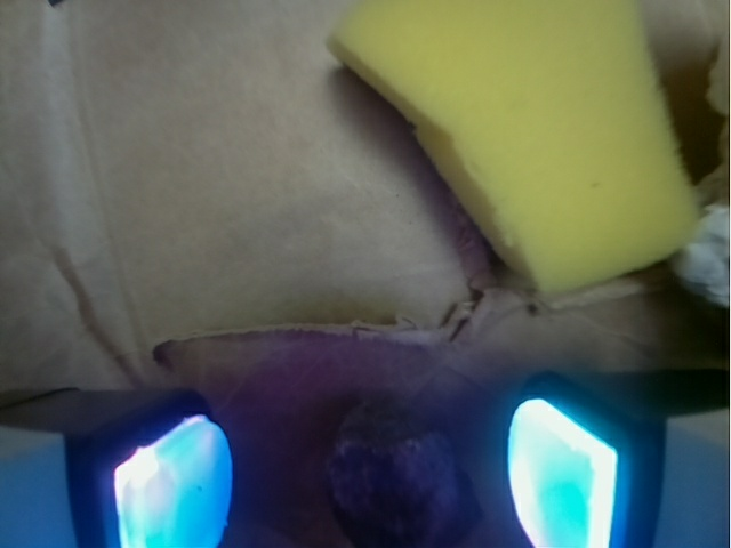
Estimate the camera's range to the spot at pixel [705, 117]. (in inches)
around 2.9in
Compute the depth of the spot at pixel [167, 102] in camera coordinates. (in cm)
around 8.8cm
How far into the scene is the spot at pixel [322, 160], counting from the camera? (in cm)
around 8.6cm
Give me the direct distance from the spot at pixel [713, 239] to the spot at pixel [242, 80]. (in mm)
around 95mm
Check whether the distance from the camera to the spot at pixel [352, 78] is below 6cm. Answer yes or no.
no
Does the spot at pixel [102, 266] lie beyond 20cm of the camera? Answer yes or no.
no
